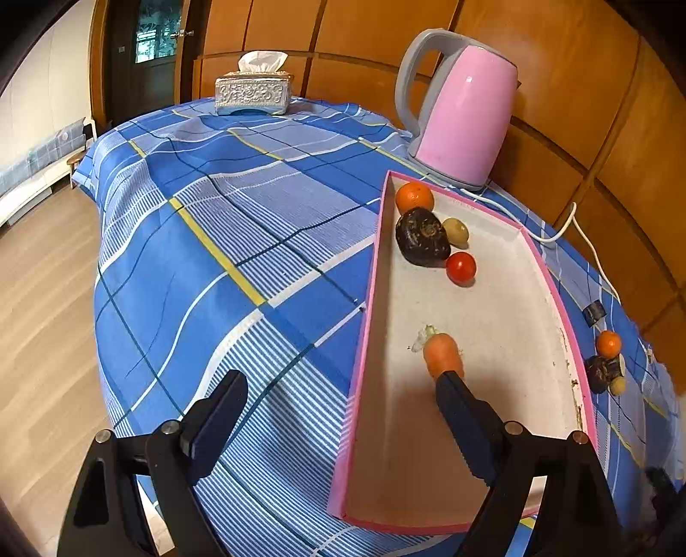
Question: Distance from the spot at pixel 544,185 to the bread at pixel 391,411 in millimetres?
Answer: I can't spot any bread.

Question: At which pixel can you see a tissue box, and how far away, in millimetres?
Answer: 254,92, 415 mm

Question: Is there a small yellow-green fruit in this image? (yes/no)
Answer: yes

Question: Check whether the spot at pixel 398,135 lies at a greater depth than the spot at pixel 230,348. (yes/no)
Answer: yes

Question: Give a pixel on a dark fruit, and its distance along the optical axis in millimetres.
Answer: 422,236, 197 mm

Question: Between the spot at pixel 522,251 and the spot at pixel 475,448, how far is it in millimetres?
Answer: The spot at pixel 522,251 lies at a distance from the spot at pixel 475,448 of about 275 mm.

